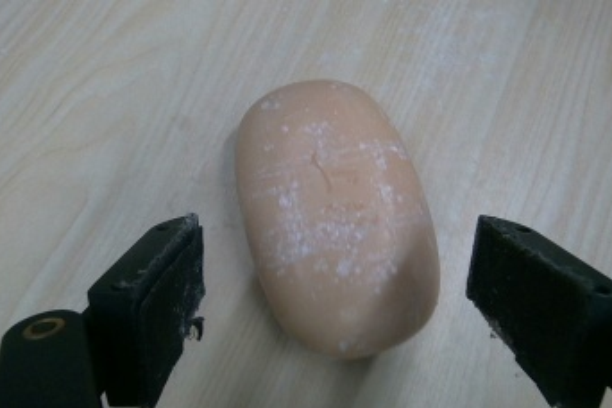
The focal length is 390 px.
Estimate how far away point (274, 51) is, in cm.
15.9
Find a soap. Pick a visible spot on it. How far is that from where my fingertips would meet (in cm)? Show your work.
Where the fingertips would meet: at (337, 237), depth: about 11.2 cm
Soap: at (335, 208), depth: about 11.2 cm
Ahead = object depth - fingertip depth = 11.2 - 11.2 = 0.0 cm
Right of the fingertips: about -0.1 cm
Down from the fingertips: about -0.8 cm
Straight-line distance = sqrt(ahead^2 + right^2 + down^2) = sqrt(0.0^2 + (-0.1)^2 + (-0.8)^2) = 0.8 cm
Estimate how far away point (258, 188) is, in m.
0.117
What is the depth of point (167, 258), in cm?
7.7
